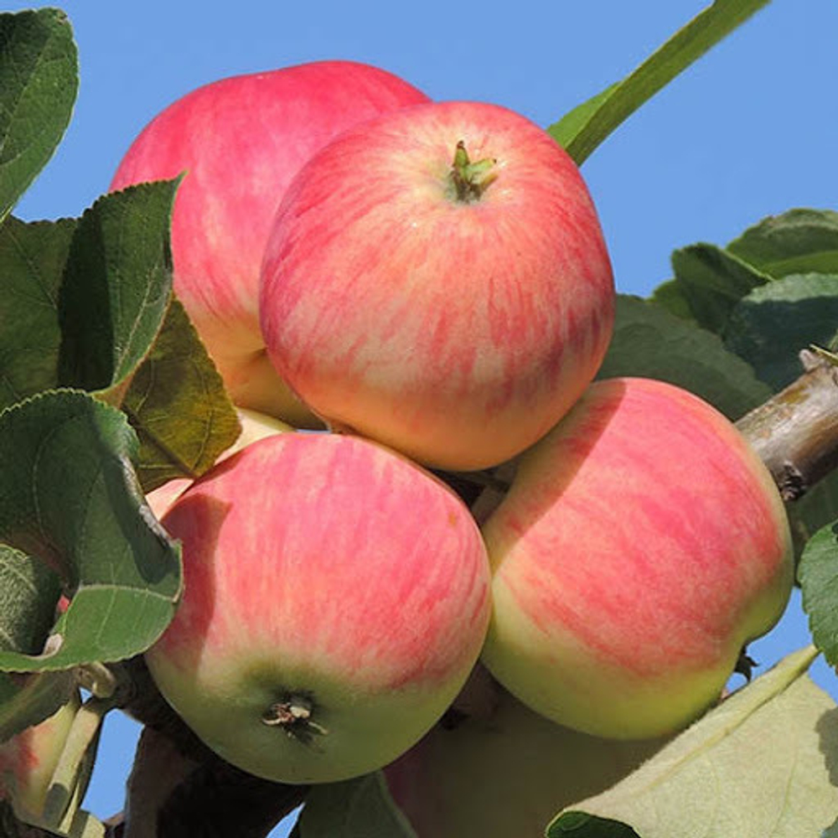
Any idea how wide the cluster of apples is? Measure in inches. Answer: Around 5.7 in
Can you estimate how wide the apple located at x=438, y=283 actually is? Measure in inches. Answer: Around 2.7 in
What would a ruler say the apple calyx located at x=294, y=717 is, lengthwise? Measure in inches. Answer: Around 0.5 in
